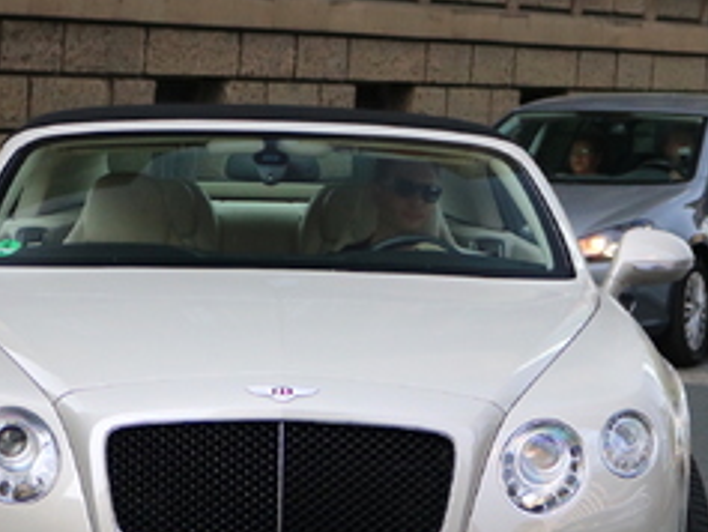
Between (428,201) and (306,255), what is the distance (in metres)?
0.39

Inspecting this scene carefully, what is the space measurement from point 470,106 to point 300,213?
81.2ft

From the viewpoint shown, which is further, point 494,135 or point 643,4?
point 643,4

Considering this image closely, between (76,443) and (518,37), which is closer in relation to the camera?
(76,443)

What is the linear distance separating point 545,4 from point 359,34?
401 centimetres

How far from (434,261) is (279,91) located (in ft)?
72.2

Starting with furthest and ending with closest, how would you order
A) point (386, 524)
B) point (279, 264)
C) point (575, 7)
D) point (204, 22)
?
1. point (575, 7)
2. point (204, 22)
3. point (279, 264)
4. point (386, 524)

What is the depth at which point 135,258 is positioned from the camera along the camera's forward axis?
7560 millimetres

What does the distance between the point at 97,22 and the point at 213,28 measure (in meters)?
1.78

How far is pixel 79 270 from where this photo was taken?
7.45 meters

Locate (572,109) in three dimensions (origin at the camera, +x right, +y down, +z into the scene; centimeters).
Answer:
(123, -89, 1829)

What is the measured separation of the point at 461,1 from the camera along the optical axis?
32.3 metres

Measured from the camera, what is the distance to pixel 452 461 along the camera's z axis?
6258 mm

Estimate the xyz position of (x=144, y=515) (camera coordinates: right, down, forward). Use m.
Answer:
(-0.40, 0.48, 6.20)

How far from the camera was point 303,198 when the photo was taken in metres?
7.75

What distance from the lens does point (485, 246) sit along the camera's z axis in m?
7.79

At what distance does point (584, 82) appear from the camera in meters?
34.5

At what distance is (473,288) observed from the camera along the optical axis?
24.3 feet

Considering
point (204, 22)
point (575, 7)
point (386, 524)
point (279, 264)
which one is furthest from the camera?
point (575, 7)

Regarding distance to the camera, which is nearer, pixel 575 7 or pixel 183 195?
pixel 183 195

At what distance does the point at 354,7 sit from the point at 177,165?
22.4m

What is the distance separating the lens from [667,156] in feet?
57.7

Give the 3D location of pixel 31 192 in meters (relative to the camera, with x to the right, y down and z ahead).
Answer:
(-0.79, -0.18, 7.90)
